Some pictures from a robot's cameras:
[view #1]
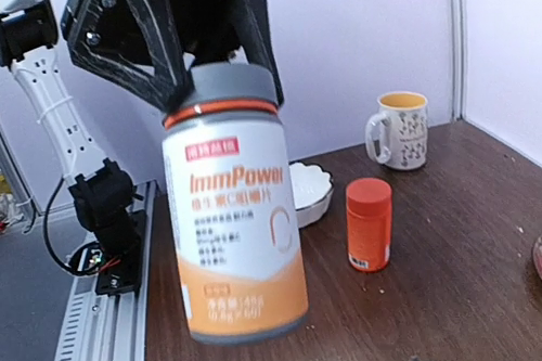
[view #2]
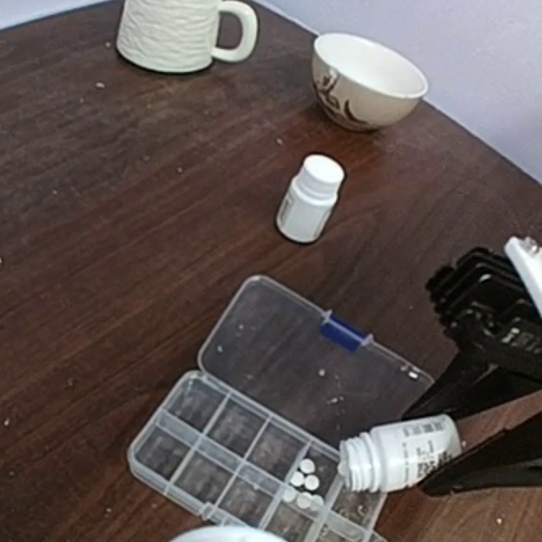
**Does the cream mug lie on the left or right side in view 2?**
left

